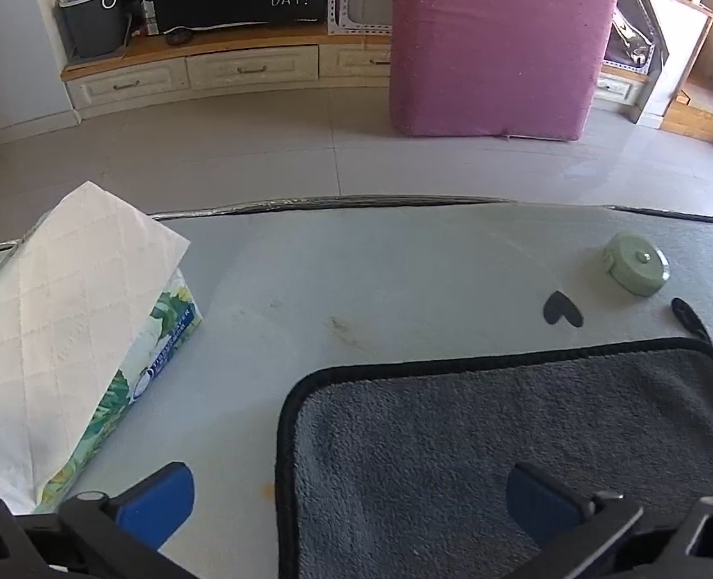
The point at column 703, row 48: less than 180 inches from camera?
yes

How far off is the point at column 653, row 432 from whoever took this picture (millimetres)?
The depth is 221 millimetres.

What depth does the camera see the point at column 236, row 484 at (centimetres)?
I'd say 20.4 centimetres.

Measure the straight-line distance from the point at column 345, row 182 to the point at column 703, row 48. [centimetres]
Roughly 233.2 centimetres.

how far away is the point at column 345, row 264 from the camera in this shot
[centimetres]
That's 28.4 centimetres.

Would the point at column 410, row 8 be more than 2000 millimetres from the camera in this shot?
no

